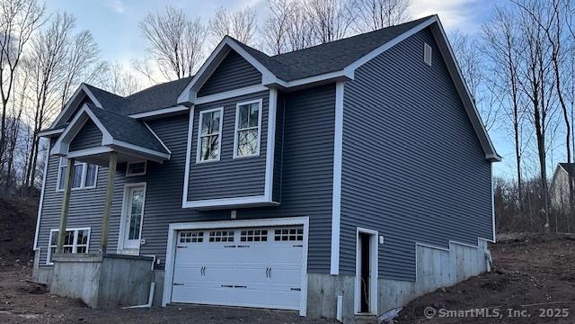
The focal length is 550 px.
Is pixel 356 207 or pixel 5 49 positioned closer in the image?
pixel 356 207

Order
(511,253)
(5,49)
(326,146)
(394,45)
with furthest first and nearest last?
(5,49)
(511,253)
(394,45)
(326,146)

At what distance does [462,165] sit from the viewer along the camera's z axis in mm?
19141

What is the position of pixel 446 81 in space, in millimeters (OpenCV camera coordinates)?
(5451, -2764, 18922)

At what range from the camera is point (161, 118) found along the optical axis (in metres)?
17.8

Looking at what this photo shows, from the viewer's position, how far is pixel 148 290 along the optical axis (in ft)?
52.0

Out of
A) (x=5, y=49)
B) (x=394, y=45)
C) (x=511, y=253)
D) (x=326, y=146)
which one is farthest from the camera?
(x=5, y=49)

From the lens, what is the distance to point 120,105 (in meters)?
20.4

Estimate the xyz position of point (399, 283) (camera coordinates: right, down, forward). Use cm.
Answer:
(305, 332, 1500)

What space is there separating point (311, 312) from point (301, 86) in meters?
5.57

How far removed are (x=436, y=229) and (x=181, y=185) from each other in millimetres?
7951

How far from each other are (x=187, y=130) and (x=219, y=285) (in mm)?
4978

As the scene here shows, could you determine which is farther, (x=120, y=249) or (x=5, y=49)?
(x=5, y=49)

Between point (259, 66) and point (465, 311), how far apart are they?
817cm

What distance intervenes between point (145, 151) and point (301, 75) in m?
5.38

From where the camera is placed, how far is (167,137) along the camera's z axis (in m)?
17.5

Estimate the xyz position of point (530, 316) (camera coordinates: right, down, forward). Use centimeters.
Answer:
(559, 354, 1266)

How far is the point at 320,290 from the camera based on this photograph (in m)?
12.7

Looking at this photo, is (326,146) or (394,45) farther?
(394,45)

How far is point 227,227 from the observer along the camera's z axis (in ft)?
48.8

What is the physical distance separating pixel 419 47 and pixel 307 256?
8.18 meters

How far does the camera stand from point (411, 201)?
52.7 feet

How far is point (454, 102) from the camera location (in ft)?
63.2
